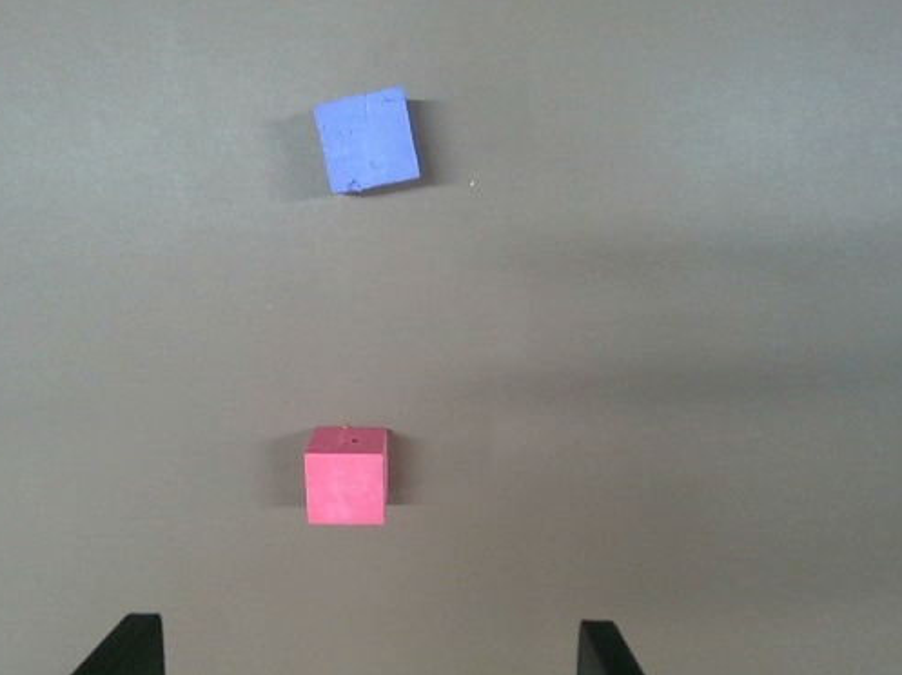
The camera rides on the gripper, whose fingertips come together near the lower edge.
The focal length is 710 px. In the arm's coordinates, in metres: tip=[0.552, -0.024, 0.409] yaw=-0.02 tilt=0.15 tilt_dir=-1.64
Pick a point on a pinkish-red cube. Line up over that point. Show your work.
Pinkish-red cube: at (343, 454)
Where the gripper would land: (406, 350)
Error right in the image ≈ -0.048 m
Error up in the image ≈ -0.070 m
Image right, in the arm's axes = (cos(yaw), sin(yaw)) = (cos(-0.02), sin(-0.02)) = (1.000, -0.020)
Image up, in the arm's axes = (-sin(yaw), cos(yaw)) = (0.020, 1.000)
Move = error right · image right + error up · image up = -0.048 · (1.000, -0.020) + (-0.070) · (0.020, 1.000) = (-0.049, -0.069) m
Target = tip + move = (0.552, -0.024) + (-0.049, -0.069) = (0.503, -0.093) m
Distance to move = √((-0.049)² + (-0.069)²) = 0.085 m
Already lined up (within 0.02 m)? 0.085 ≥ 0.02, so no
